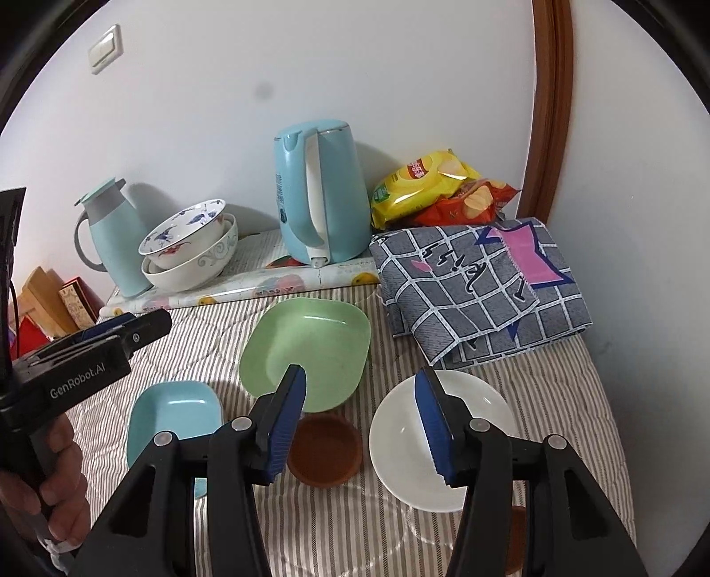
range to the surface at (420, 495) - 17 cm
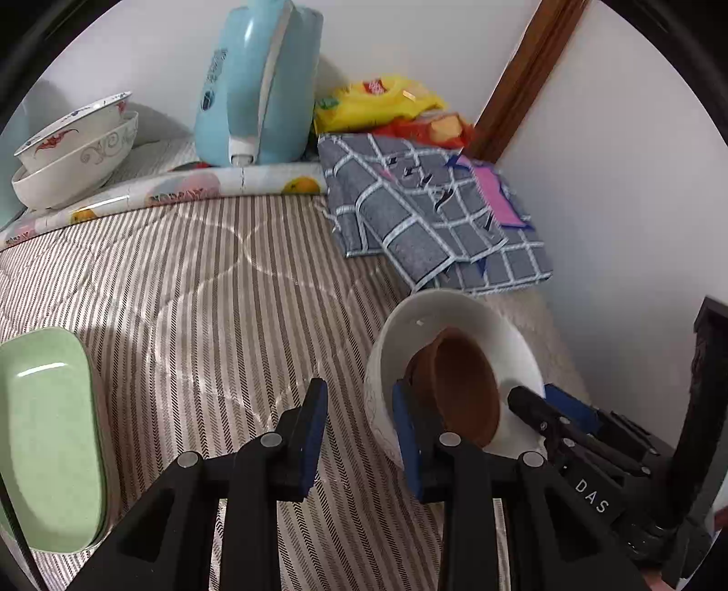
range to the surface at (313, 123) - 28 cm
